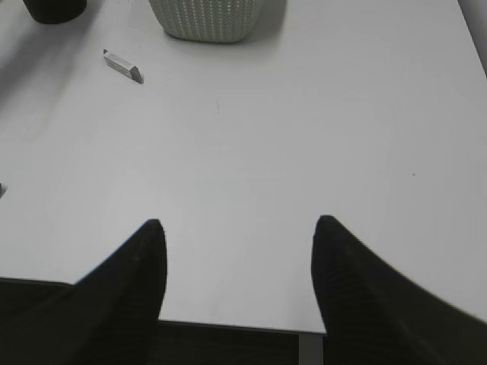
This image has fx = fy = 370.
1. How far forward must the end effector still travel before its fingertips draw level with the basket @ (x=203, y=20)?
About 37.9 cm.
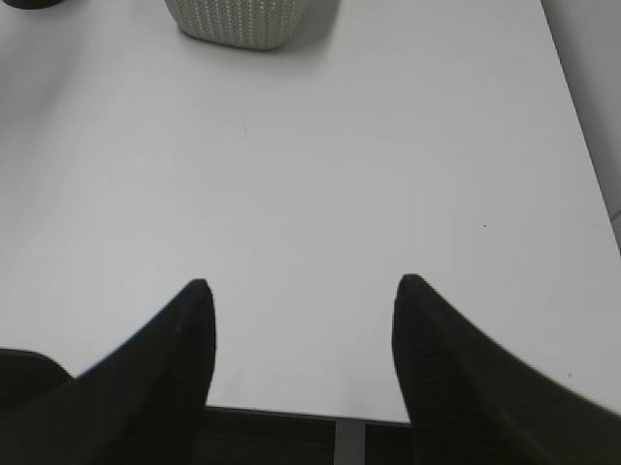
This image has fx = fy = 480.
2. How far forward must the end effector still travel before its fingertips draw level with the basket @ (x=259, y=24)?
About 38.1 cm.
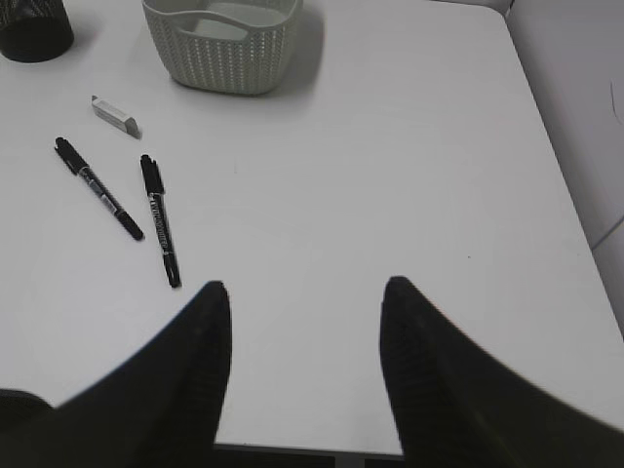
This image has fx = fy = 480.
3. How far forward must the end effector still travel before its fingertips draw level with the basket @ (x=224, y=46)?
About 37.7 cm.
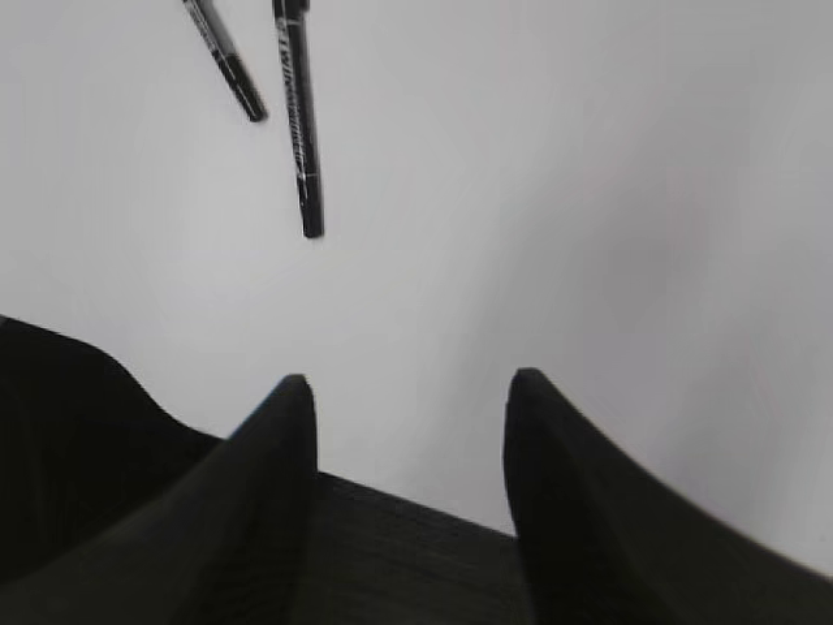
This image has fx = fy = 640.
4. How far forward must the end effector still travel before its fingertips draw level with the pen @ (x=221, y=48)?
About 18.6 cm.
